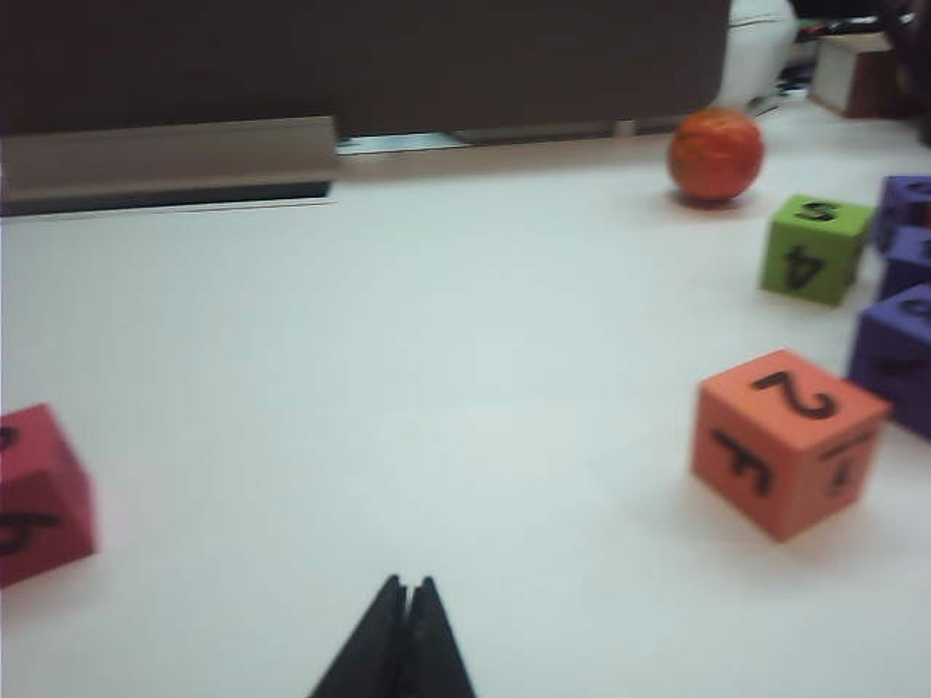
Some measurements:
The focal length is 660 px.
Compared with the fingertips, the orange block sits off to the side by 4.8 in to the right.
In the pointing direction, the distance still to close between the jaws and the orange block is 5.1 in.
